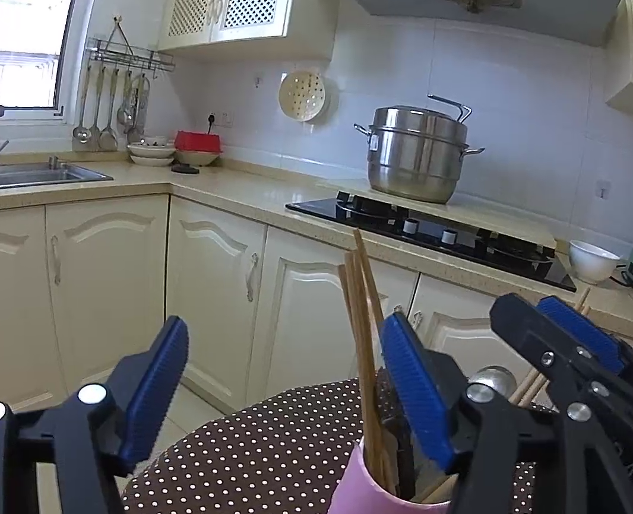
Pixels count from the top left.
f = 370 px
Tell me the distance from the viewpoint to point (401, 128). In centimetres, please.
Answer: I'd say 90.6 centimeters.
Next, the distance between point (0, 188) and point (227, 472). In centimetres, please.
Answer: 91.5 centimeters or so.
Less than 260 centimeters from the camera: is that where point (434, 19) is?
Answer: Yes
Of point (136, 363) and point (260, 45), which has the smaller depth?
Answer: Point (136, 363), I think.
